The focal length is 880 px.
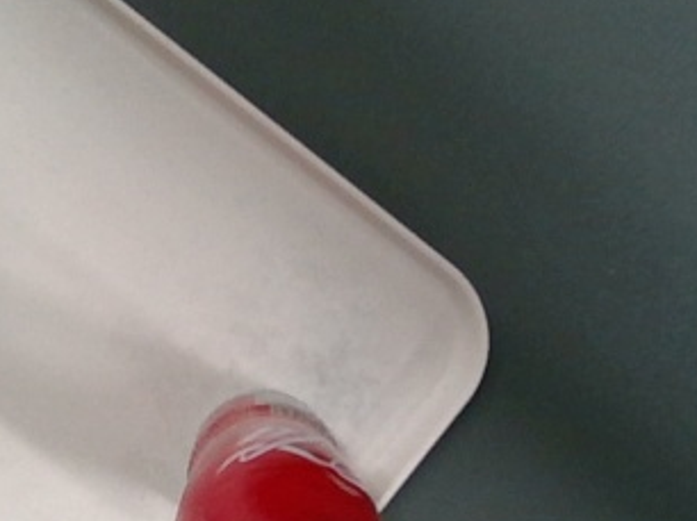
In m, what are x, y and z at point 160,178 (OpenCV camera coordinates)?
(-0.069, -0.030, 0.317)

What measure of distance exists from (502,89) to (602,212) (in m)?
0.060

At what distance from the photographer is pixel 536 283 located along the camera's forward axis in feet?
1.113

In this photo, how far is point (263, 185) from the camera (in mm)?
323

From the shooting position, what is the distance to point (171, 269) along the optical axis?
1.040ft

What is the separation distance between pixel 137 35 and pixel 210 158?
0.052m

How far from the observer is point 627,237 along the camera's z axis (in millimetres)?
345

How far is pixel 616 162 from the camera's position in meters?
0.345

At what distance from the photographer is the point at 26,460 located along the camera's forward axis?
30.6 cm

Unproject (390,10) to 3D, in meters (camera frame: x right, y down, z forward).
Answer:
(0.015, -0.093, 0.332)

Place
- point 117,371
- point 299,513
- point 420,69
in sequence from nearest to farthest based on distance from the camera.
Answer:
point 299,513 → point 117,371 → point 420,69

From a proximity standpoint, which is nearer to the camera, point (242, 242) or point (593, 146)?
point (242, 242)

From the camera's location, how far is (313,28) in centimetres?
32.8

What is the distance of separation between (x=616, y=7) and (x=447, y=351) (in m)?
0.144

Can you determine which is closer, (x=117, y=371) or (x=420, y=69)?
(x=117, y=371)

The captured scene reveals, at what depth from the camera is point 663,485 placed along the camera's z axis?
345 mm

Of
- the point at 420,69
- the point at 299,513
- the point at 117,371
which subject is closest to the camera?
the point at 299,513

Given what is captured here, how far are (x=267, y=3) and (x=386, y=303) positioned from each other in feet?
0.391

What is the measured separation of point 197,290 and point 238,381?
1.45 inches

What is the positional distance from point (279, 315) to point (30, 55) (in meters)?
0.131

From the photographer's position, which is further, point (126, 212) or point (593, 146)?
point (593, 146)

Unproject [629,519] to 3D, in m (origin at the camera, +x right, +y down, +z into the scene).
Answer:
(0.106, 0.099, 0.343)

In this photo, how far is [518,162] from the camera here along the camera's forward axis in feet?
1.112
